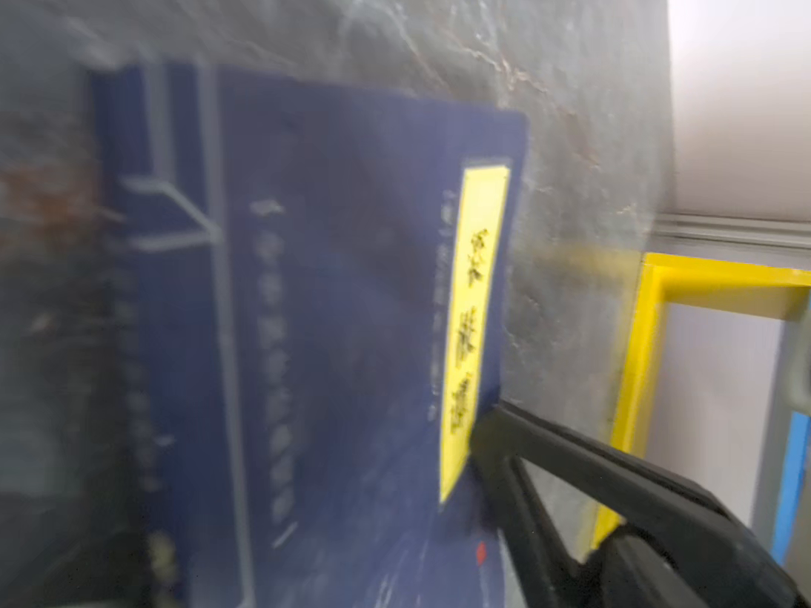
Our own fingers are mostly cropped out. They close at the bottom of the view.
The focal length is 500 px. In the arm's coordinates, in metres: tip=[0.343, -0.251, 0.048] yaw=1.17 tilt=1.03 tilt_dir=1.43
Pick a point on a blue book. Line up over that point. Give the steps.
Blue book: pixel (328, 491)
Spot straight below the gripper: (315, 533)
Error right in the picture ≈ 0.004 m
Error up in the picture ≈ 0.007 m
Picture right, in the arm's axes = (cos(yaw), sin(yaw)) = (cos(1.17), sin(1.17)) = (0.390, 0.921)
Picture up, in the arm's axes = (-sin(yaw), cos(yaw)) = (-0.921, 0.390)
Move = error right · picture right + error up · picture up = 0.004 · (0.390, 0.921) + 0.007 · (-0.921, 0.390) = (-0.005, 0.006) m
New position = tip + move = (0.343, -0.251) + (-0.005, 0.006) = (0.338, -0.245) m
Distance to move = √((-0.005)² + 0.006²) = 0.008 m
Lined up already (within 0.02 m)? 0.008 < 0.02, so yes
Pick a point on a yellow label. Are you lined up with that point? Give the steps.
Yellow label: pixel (476, 247)
Spot straight below the gripper: (315, 533)
Error right in the picture ≈ 0.075 m
Error up in the picture ≈ 0.047 m
Picture right, in the arm's axes = (cos(yaw), sin(yaw)) = (cos(1.17), sin(1.17)) = (0.390, 0.921)
Picture up, in the arm's axes = (-sin(yaw), cos(yaw)) = (-0.921, 0.390)
Move = error right · picture right + error up · picture up = 0.075 · (0.390, 0.921) + 0.047 · (-0.921, 0.390) = (-0.014, 0.087) m
New position = tip + move = (0.343, -0.251) + (-0.014, 0.087) = (0.329, -0.164) m
Distance to move = √((-0.014)² + 0.087²) = 0.088 m
Lined up (within 0.02 m)? 0.088 ≥ 0.02, so no
